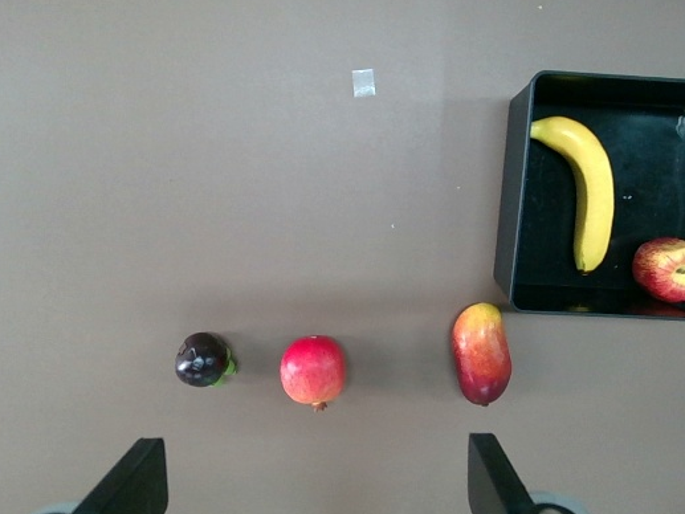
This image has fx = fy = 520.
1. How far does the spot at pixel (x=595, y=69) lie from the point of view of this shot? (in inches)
Depth: 22.9 inches.
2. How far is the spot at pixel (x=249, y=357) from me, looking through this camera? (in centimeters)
Approximately 64.0 centimeters.
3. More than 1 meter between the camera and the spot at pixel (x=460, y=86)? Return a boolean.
false
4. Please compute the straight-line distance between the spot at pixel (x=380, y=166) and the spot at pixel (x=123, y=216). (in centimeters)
Around 31.1 centimeters, point to point.
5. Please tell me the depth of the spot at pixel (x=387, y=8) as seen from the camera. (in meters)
Its depth is about 0.572 meters.
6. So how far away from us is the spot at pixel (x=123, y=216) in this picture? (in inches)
Around 24.2 inches.
